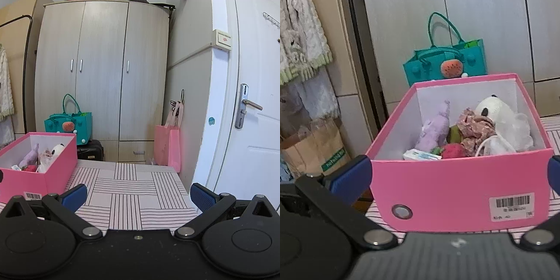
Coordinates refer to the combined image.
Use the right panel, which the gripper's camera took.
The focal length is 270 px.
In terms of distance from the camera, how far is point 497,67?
3.813 ft

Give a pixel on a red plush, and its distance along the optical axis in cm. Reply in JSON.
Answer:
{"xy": [454, 151], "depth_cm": 41.8}

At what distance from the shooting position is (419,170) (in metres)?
0.285

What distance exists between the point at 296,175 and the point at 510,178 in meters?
1.205

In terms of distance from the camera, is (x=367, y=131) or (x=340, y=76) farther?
(x=367, y=131)

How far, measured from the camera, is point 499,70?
3.826 feet

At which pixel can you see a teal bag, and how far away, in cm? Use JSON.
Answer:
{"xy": [417, 69], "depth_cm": 100.3}

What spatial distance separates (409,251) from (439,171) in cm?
22.1

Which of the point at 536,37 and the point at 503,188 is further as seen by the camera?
the point at 536,37

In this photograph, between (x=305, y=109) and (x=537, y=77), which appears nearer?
(x=537, y=77)

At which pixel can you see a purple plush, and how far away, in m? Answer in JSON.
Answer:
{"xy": [434, 130], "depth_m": 0.465}

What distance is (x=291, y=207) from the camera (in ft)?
0.298

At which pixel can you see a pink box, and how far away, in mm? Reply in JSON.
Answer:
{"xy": [454, 186], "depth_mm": 287}

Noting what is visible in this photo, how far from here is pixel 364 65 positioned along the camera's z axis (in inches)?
39.27

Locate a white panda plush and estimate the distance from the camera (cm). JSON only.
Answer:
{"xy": [492, 108], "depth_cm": 46.3}

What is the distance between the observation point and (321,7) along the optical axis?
1.216 meters

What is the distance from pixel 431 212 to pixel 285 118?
60.18 inches

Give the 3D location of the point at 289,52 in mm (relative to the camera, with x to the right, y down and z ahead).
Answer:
(-586, -356, 1065)

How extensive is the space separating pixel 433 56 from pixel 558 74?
2.047 feet

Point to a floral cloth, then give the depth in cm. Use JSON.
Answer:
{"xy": [474, 130], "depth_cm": 41.4}

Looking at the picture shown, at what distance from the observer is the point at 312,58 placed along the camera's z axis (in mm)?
1181

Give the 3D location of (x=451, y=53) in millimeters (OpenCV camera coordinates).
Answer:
(113, -314, 962)

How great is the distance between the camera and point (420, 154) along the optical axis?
16.30 inches
